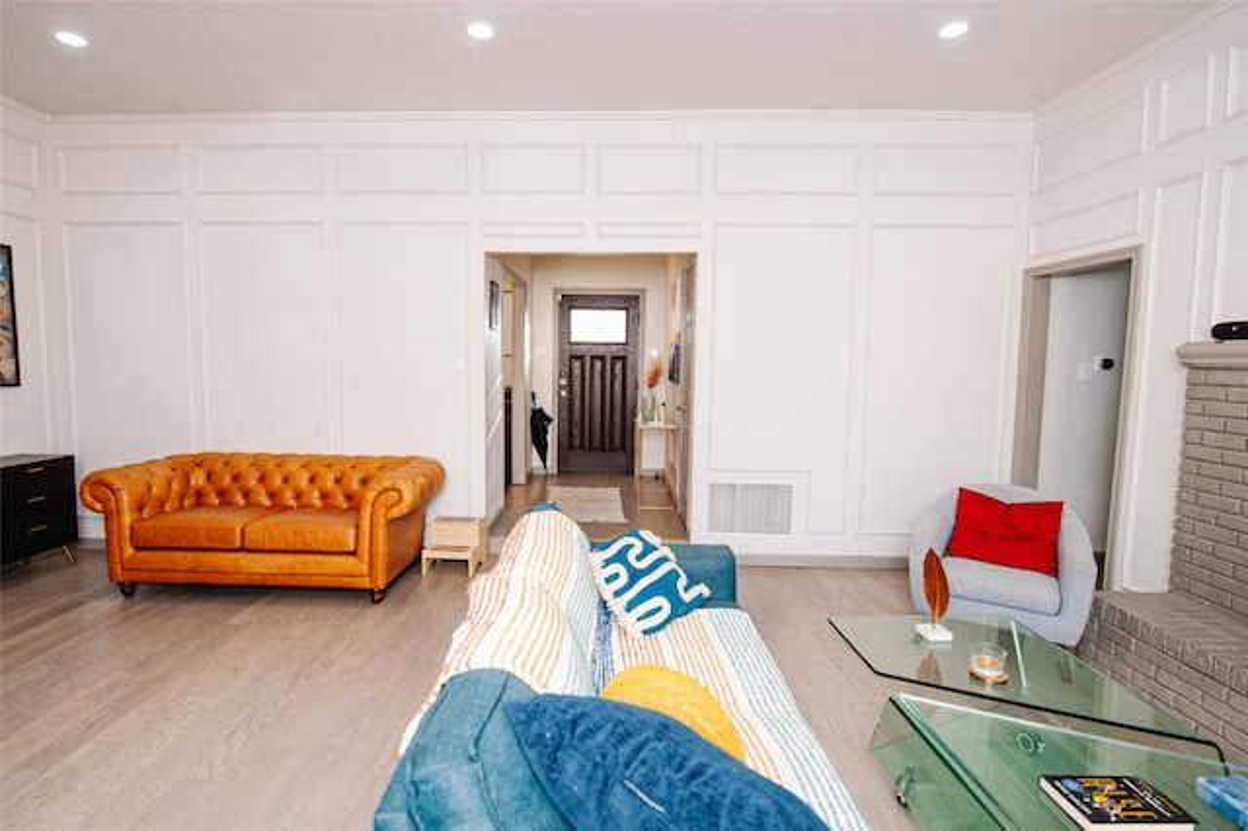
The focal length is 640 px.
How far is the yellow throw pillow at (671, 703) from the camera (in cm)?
131.1
